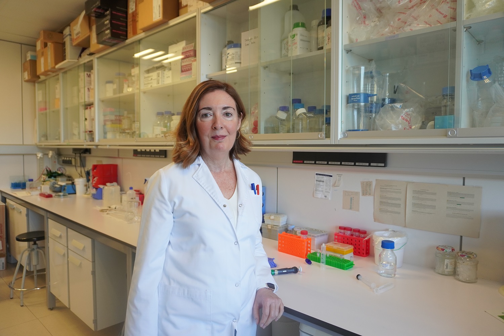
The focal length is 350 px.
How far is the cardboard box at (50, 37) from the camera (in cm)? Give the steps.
Opposite edges: (39, 35), (63, 39)
Real size ≈ 26.7 cm
Apparent size = √((63 - 39)² + (39 - 35)²) = 24 px
Depth = focal length · real size / apparent size = 350 · 26.7 / 24 = 389.4 cm
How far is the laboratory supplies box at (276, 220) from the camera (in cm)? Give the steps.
Opposite edges: (263, 217), (286, 220)
Real size ≈ 13.8 cm
Apparent size = √((286 - 263)² + (220 - 217)²) = 23 px
Depth = focal length · real size / apparent size = 350 · 13.8 / 23 = 210.0 cm
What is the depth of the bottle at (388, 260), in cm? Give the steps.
Opposite edges: (389, 240), (386, 277)
Real size ≈ 16.1 cm
Apparent size = √((389 - 386)² + (277 - 240)²) = 37 px
Depth = focal length · real size / apparent size = 350 · 16.1 / 37 = 152.3 cm
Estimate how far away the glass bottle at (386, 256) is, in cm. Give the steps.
Opposite edges: (388, 239), (386, 277)
Real size ≈ 16.0 cm
Apparent size = √((388 - 386)² + (277 - 239)²) = 38 px
Depth = focal length · real size / apparent size = 350 · 16.0 / 38 = 147.4 cm
